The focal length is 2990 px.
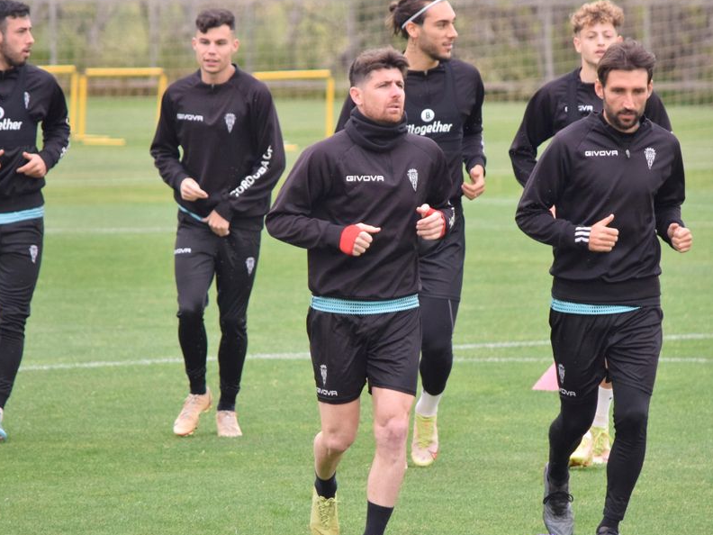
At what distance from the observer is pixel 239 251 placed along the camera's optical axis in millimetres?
17961

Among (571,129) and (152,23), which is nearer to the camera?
(571,129)

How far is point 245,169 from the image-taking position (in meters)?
18.0

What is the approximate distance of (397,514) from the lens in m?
14.5

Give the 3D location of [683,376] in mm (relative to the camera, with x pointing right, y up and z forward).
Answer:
(2369, -785, 21647)

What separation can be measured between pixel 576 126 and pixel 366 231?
1396 millimetres

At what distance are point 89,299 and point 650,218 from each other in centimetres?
1598

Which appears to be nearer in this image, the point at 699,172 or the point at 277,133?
the point at 277,133

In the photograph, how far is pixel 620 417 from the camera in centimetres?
1294

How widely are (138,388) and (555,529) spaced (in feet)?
25.2

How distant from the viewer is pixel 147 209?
4654 centimetres

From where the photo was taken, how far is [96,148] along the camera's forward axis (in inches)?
2778

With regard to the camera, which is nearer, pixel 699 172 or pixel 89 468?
pixel 89 468

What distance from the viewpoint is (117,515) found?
14.3m

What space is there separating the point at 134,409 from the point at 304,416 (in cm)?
116

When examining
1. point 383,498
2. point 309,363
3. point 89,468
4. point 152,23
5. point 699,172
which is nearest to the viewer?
point 383,498

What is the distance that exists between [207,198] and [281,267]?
1611cm

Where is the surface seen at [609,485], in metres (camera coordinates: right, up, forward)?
(1.10, -0.95, 13.07)

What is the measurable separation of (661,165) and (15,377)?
292 inches

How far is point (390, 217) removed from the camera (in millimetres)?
12875

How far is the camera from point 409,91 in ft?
56.9

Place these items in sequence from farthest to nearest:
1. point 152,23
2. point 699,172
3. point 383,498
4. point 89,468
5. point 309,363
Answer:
point 152,23 → point 699,172 → point 309,363 → point 89,468 → point 383,498

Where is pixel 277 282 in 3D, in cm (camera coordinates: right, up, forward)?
(-83, -16, 3151)
